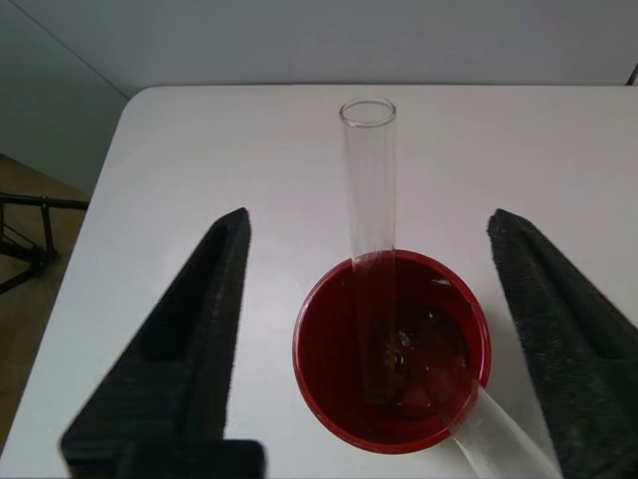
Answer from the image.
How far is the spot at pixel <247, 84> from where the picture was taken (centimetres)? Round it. 38 cm from the camera.
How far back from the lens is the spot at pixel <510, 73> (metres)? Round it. 0.29 m.
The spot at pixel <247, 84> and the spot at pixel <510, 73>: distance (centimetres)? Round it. About 20 cm apart.
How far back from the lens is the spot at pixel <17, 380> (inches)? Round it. About 52 in from the camera.
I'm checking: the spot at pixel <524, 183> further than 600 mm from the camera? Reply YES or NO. NO
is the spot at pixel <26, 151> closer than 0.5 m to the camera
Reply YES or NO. NO
